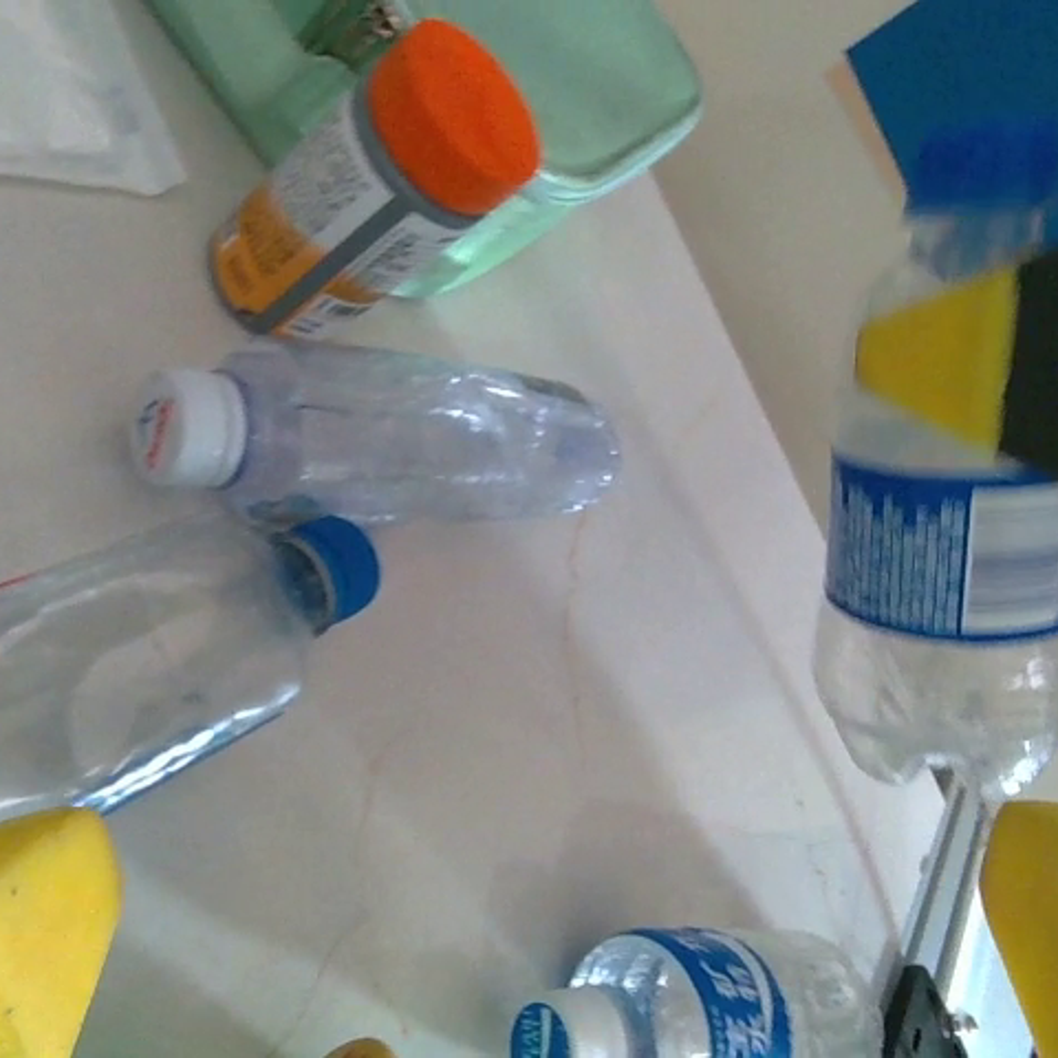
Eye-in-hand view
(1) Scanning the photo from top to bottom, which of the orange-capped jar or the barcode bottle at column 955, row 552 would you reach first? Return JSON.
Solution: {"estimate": "the orange-capped jar"}
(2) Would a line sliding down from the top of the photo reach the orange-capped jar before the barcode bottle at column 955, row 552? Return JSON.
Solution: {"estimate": "yes"}
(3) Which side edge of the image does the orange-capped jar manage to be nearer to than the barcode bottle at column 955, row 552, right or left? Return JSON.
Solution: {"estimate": "left"}
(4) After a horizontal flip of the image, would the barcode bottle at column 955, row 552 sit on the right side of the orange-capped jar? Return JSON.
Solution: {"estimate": "no"}
